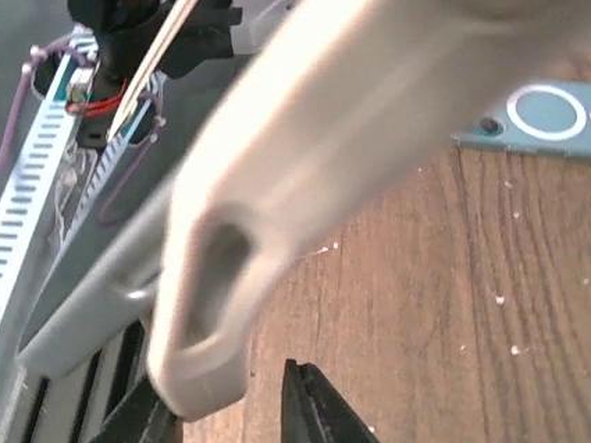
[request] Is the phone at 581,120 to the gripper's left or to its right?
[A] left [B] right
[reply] [B]
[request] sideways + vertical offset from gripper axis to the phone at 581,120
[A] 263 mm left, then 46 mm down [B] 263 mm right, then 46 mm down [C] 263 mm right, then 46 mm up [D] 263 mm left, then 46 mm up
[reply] [B]
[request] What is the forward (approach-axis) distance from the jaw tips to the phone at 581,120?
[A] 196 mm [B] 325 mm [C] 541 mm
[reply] [B]
